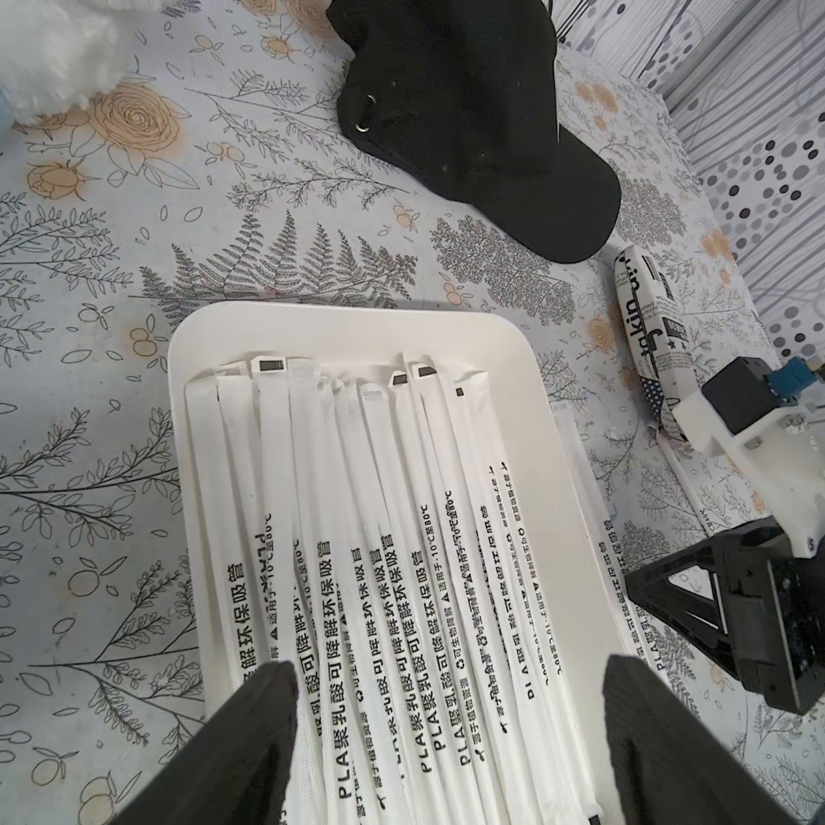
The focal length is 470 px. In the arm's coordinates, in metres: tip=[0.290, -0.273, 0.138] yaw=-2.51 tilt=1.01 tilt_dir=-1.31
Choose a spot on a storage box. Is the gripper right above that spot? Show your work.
Storage box: at (347, 321)
Going straight down, the gripper lands at: (295, 664)
Gap right in the image: about -0.001 m
Gap up in the image: about 0.137 m
Image right, in the arm's axes = (cos(yaw), sin(yaw)) = (cos(-2.51), sin(-2.51)) = (-0.807, -0.590)
Image up, in the arm's axes = (-sin(yaw), cos(yaw)) = (0.590, -0.807)
Move = gap right * image right + gap up * image up = -0.001 * (-0.807, -0.590) + 0.137 * (0.590, -0.807) = (0.082, -0.110) m
Goal = tip + move = (0.290, -0.273) + (0.082, -0.110) = (0.372, -0.383) m
Length of the move = sqrt(0.082^2 + (-0.110)^2) = 0.137 m
Lined up (within 0.02 m)? 0.137 >= 0.02, so no
